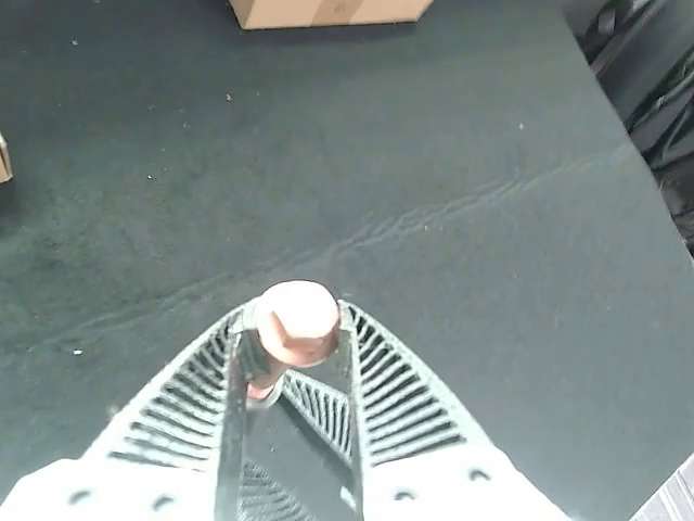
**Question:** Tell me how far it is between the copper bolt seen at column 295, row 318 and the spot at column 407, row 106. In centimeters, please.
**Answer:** 31.1

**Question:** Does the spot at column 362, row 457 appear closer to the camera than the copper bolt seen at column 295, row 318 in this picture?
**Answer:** yes

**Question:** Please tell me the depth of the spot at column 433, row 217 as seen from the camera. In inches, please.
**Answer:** 14.7

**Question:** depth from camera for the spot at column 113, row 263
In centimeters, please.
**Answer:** 28.1

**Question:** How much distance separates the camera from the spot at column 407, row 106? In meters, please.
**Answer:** 0.393

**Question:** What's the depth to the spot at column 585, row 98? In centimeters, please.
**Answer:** 47.7

